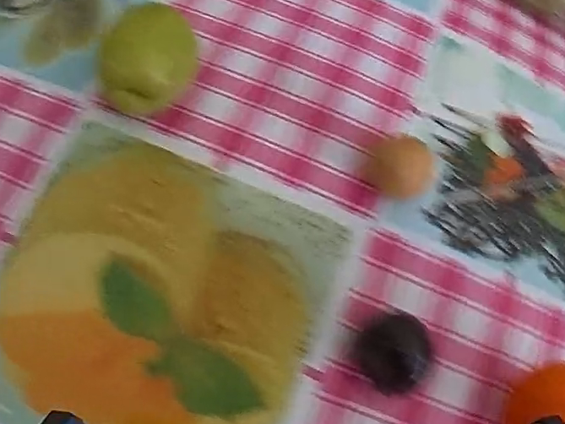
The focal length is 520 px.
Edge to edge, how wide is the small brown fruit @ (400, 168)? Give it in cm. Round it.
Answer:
Best guess: 3cm.
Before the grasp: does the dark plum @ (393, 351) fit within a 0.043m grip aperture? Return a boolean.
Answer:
true
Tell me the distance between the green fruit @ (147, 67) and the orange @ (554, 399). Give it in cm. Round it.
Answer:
17cm
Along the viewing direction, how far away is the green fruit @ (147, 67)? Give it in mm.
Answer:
The depth is 163mm.
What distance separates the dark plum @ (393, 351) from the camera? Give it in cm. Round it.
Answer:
15cm.
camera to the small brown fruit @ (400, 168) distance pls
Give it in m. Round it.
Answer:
Estimated at 0.18m.
